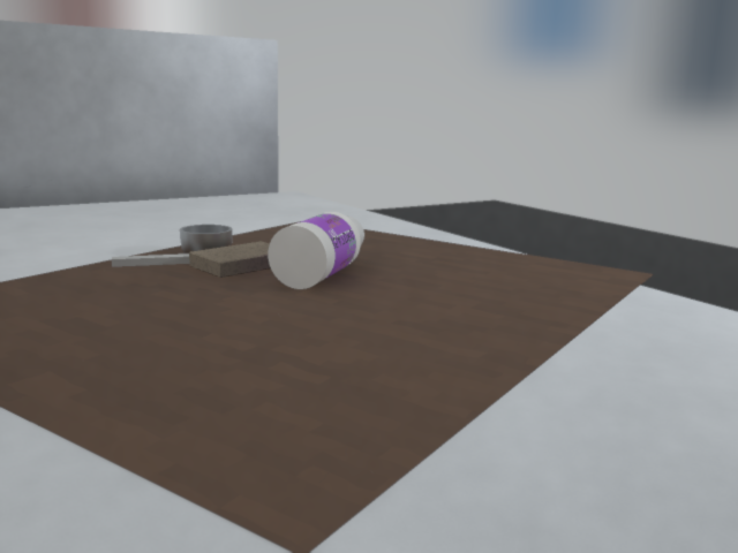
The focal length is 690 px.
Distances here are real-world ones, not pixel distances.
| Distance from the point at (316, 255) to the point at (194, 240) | 137 millimeters |
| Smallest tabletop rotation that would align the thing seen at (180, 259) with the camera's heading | 73° |
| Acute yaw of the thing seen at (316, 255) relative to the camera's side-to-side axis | 70° |
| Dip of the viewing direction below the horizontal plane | 15° |
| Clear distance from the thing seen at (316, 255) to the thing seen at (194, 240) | 72 millimeters |
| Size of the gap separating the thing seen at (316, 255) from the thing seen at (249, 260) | 13 millimeters |
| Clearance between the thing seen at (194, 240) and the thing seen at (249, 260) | 9 millimeters |
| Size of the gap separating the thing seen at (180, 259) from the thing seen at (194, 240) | 5 millimeters |
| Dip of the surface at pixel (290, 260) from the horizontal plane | 90° |
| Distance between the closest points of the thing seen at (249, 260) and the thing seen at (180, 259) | 8 millimeters |
